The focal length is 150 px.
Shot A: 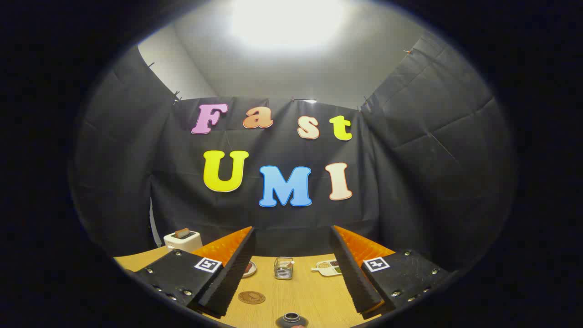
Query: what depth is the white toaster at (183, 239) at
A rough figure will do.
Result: The camera is 46cm from the white toaster at (183, 239).
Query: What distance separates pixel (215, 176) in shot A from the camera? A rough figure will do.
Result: Maybe 90cm.
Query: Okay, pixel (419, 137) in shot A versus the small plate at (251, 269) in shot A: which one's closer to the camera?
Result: Going with the small plate at (251, 269) in shot A.
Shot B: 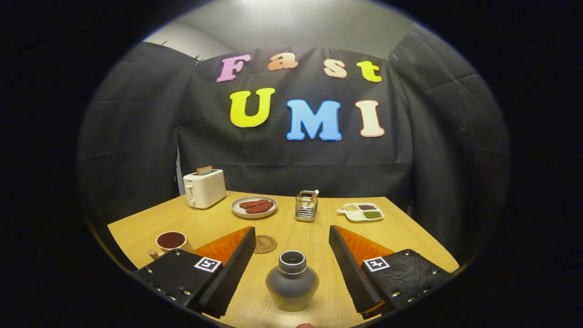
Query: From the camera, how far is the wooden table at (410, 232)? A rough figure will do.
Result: 34cm, roughly.
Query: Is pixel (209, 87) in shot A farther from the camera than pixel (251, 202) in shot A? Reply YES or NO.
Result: YES.
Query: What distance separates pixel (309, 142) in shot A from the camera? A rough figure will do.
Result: Estimated at 106cm.
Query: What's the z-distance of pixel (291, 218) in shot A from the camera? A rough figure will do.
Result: 88cm from the camera.
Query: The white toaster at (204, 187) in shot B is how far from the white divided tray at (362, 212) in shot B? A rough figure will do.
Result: 66cm
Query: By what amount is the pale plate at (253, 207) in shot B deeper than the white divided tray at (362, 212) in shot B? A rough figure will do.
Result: The pale plate at (253, 207) in shot B sits 8cm further back.
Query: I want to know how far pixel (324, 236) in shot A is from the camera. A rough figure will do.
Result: Close to 83cm.
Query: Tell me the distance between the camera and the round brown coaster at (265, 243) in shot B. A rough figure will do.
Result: It's 38cm away.
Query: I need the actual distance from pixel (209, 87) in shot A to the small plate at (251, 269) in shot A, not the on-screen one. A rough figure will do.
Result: approx 363cm
